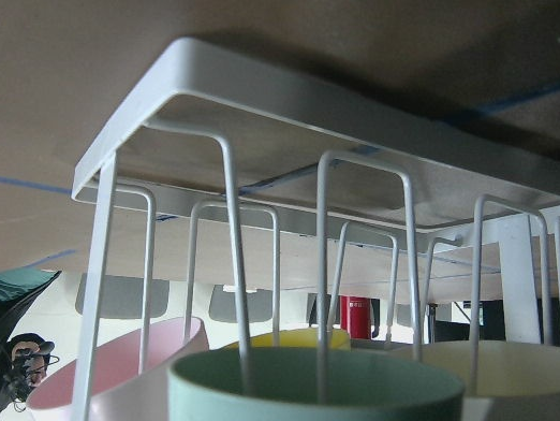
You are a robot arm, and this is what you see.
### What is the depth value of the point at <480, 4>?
Its depth is about 0.105 m.

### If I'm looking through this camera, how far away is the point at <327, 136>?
Its depth is about 0.178 m.

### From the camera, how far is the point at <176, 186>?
Estimated at 0.249 m.

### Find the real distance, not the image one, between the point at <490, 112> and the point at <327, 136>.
approx 0.054 m

